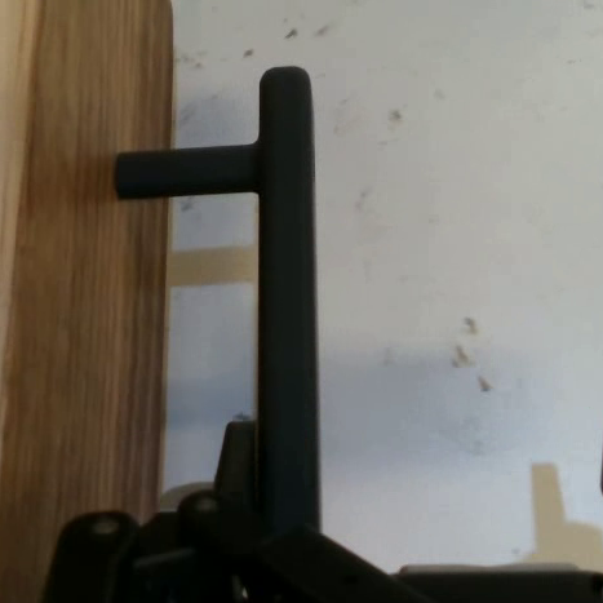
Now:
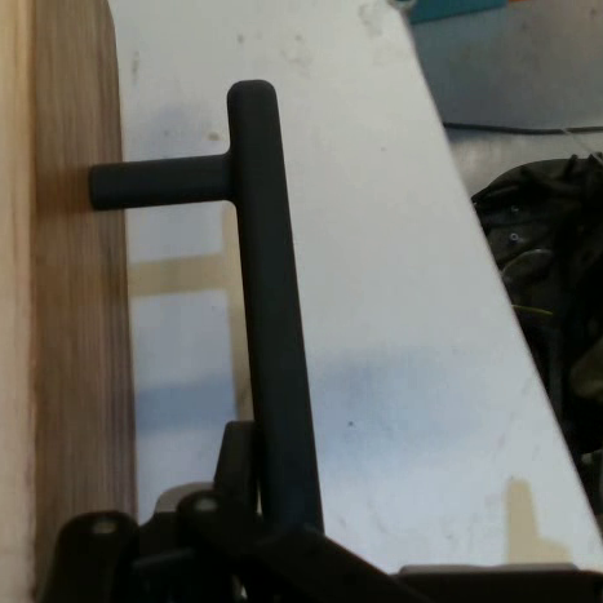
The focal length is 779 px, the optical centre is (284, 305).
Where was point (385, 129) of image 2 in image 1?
out of view
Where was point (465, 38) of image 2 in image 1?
out of view
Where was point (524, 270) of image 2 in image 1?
out of view
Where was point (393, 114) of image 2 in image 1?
out of view
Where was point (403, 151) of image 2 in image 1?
out of view
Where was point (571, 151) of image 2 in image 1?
out of view
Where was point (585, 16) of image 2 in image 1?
out of view
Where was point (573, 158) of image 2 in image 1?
out of view
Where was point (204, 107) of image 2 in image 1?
out of view
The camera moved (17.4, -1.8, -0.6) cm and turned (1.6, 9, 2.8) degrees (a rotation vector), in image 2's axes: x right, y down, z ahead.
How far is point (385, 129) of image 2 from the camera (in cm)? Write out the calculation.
In image 1: out of view, so can't triangulate
Estimated depth ≈ 30.2 cm
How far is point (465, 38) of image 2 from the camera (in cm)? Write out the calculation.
In image 1: out of view, so can't triangulate
Estimated depth ≈ 96.9 cm
